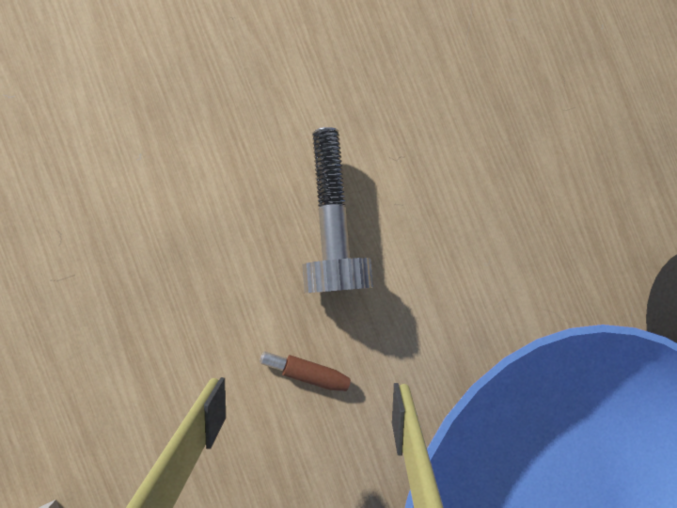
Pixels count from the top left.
Prompt: What distance separates point (x=363, y=328) from the camera in centimetres?
Response: 19.5

Prompt: How far from the camera would you say the plug at pixel (x=307, y=372) is in centimetres?
Response: 17.9

Prompt: What distance separates point (x=193, y=54) from the camera in centimetres?
Response: 19.1

Prompt: I want to know how far point (x=133, y=296) is from the camera. Measure in centimetres.
Response: 17.5

Prompt: Point (x=11, y=293) vs point (x=432, y=1), which is nearer the lens?
Response: point (x=11, y=293)

Prompt: Depth to the bolt at pixel (x=333, y=224), please. Measure in centimetres.
Response: 17.7

